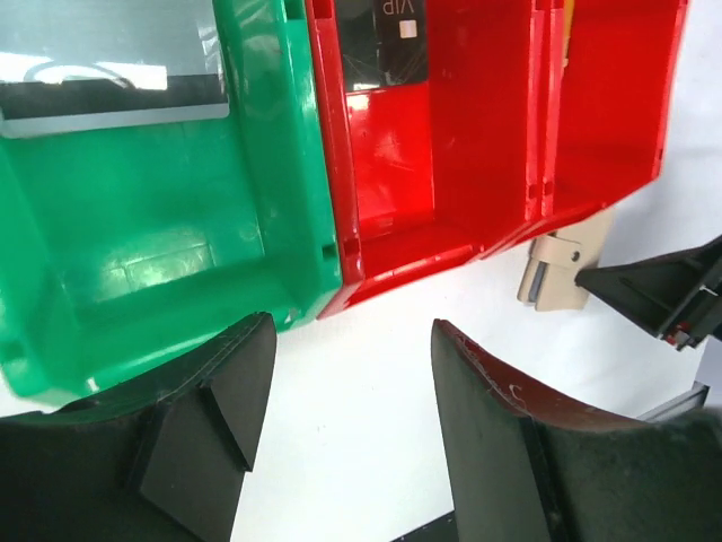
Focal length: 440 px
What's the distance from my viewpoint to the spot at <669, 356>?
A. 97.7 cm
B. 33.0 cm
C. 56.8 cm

C.

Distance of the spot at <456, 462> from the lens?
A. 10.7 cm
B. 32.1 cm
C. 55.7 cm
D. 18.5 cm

A.

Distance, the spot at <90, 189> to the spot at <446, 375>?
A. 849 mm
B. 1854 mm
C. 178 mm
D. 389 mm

C.

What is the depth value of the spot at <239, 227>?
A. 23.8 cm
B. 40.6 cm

A.

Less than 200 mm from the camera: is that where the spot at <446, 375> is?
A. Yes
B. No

A.

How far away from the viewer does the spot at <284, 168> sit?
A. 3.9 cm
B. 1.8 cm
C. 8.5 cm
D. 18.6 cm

D.

